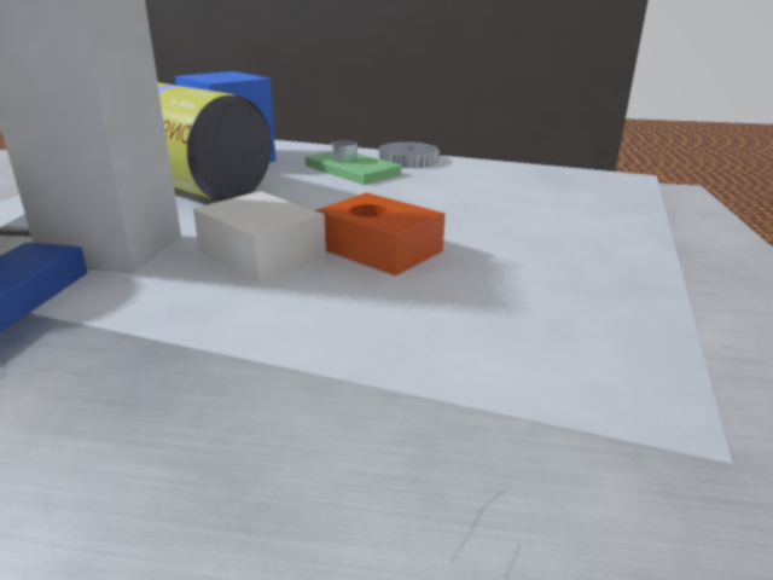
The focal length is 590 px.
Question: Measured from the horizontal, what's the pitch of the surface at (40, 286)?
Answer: 90°

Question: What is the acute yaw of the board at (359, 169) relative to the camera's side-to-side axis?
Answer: 46°

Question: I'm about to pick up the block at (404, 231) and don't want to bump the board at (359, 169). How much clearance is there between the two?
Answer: 0.09 m

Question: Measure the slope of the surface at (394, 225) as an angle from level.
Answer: 0°

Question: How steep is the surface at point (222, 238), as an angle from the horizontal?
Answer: 90°

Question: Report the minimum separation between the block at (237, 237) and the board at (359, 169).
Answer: 0.12 m

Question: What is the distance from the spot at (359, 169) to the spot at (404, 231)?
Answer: 0.18 m

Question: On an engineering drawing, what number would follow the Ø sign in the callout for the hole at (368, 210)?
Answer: 0.02 m

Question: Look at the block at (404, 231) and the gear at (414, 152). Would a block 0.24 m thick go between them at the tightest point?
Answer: No

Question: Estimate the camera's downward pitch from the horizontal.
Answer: 27°

